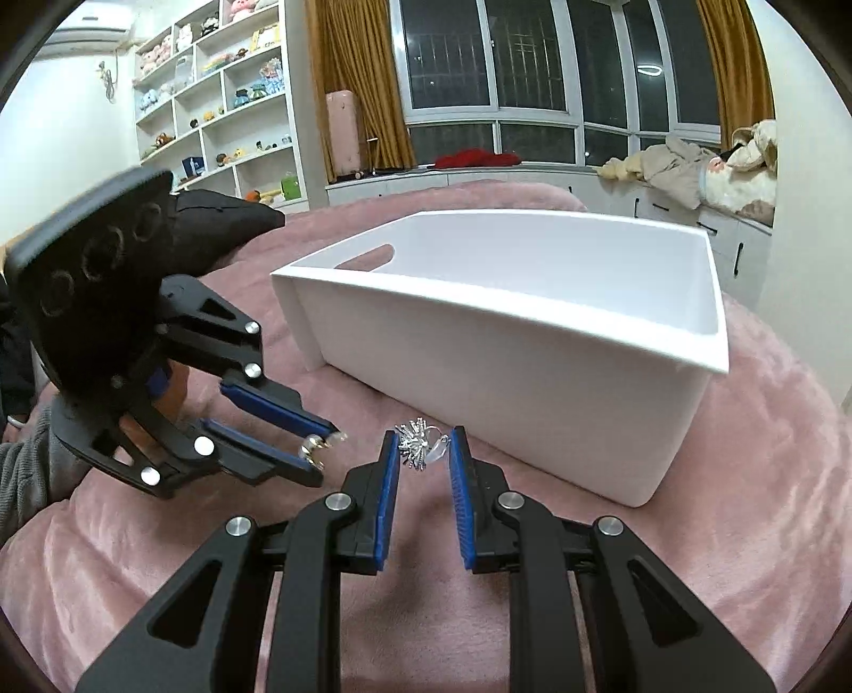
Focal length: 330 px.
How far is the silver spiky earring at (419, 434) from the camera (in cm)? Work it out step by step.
Physical size ~ 1.8 cm
Endpoints: (414, 419), (429, 462)
Size in the image = sqrt((429 - 414)**2 + (462 - 419)**2) = 46 px
Distance = focal length * physical size / size in the image = 330 * 1.8 / 46 = 12.9 cm
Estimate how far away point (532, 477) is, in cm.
14.4
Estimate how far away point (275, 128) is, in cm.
122.2
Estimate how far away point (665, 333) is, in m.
0.069
